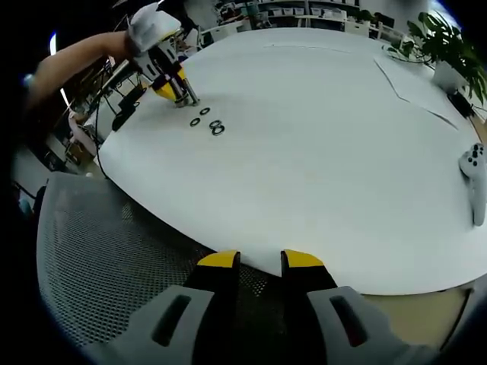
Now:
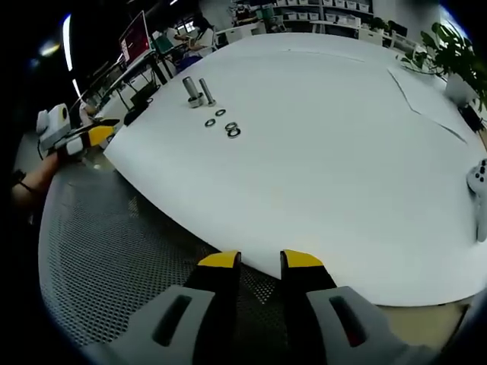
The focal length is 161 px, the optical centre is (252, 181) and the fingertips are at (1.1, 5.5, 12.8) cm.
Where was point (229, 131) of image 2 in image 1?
[213, 129]
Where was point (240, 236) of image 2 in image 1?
[234, 235]
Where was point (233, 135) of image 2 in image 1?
[217, 133]
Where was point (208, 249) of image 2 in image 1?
[205, 250]
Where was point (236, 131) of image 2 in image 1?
[220, 128]
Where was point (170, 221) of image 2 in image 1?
[163, 225]
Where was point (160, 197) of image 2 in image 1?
[152, 201]
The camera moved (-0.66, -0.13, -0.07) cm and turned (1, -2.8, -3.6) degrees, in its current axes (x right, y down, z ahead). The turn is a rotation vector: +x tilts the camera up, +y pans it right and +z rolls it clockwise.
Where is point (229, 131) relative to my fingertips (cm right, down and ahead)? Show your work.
Match in image 1: (213, 129)
Lens distortion: small
Corrected for the turn = (213, 129) rotated by (-1, 2.8, 3.6) degrees = (225, 131)
Parallax in x = 225 - 229 = -4 px, too small to triangulate
Depth ≈ 22.2 cm
Right of the camera ≈ -3.3 cm
Down from the camera ≈ -7.2 cm
Offset = (right, down, depth) - fingertips = (-3.3, -7.2, 22.2) - (1.1, 5.5, 12.8) = (-4.4, -12.7, 9.4) cm
Would the fingertips close on that exact spot? no
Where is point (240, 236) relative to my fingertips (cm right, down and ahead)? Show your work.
Match in image 1: (234, 235)
Lens distortion: small
Corrected for the turn = (234, 235) rotated by (-1, 2.8, 3.6) degrees = (238, 237)
Parallax in x = 238 - 240 = -2 px, too small to triangulate
Depth ≈ 14.1 cm
Right of the camera ≈ -1.1 cm
Down from the camera ≈ 5.0 cm
Offset = (right, down, depth) - fingertips = (-1.1, 5.0, 14.1) - (1.1, 5.5, 12.8) = (-2.2, -0.5, 1.3) cm
Would the fingertips close on that exact spot? maybe
